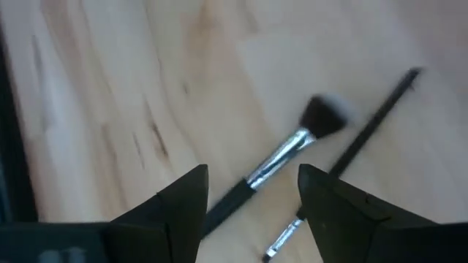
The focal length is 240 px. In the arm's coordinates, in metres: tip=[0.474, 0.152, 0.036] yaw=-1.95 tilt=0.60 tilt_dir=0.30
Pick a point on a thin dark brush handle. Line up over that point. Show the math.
Thin dark brush handle: pixel (241, 192)
Spot straight below the gripper: (276, 171)
Error right in the picture ≈ -0.021 m
Error up in the picture ≈ -0.013 m
Picture right, in the arm's axes = (cos(yaw), sin(yaw)) = (cos(-1.95), sin(-1.95)) = (-0.370, -0.929)
Picture up, in the arm's axes = (-sin(yaw), cos(yaw)) = (0.929, -0.370)
Move = error right · picture right + error up · picture up = -0.021 · (-0.370, -0.929) + (-0.013) · (0.929, -0.370) = (-0.004, 0.024) m
Target = tip + move = (0.474, 0.152) + (-0.004, 0.024) = (0.470, 0.176) m
Distance to move = √((-0.004)² + 0.024²) = 0.024 m
Lined up to begin with (within 0.02 m)? 0.024 ≥ 0.02, so no
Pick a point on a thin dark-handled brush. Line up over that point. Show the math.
Thin dark-handled brush: pixel (355, 147)
Spot straight below the gripper: (276, 171)
Error right in the picture ≈ 0.043 m
Error up in the picture ≈ 0.014 m
Picture right, in the arm's axes = (cos(yaw), sin(yaw)) = (cos(-1.95), sin(-1.95)) = (-0.370, -0.929)
Picture up, in the arm's axes = (-sin(yaw), cos(yaw)) = (0.929, -0.370)
Move = error right · picture right + error up · picture up = 0.043 · (-0.370, -0.929) + 0.014 · (0.929, -0.370) = (-0.003, -0.045) m
Target = tip + move = (0.474, 0.152) + (-0.003, -0.045) = (0.471, 0.107) m
Distance to move = √((-0.003)² + (-0.045)²) = 0.045 m
Lined up to begin with (within 0.02 m)? 0.045 ≥ 0.02, so no
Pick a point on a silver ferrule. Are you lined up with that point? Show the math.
Silver ferrule: pixel (301, 139)
Spot straight below the gripper: (276, 171)
Error right in the picture ≈ 0.015 m
Error up in the picture ≈ 0.019 m
Picture right, in the arm's axes = (cos(yaw), sin(yaw)) = (cos(-1.95), sin(-1.95)) = (-0.370, -0.929)
Picture up, in the arm's axes = (-sin(yaw), cos(yaw)) = (0.929, -0.370)
Move = error right · picture right + error up · picture up = 0.015 · (-0.370, -0.929) + 0.019 · (0.929, -0.370) = (0.012, -0.021) m
Target = tip + move = (0.474, 0.152) + (0.012, -0.021) = (0.486, 0.131) m
Distance to move = √(0.012² + (-0.021)²) = 0.024 m
Lined up (within 0.02 m)? 0.024 ≥ 0.02, so no
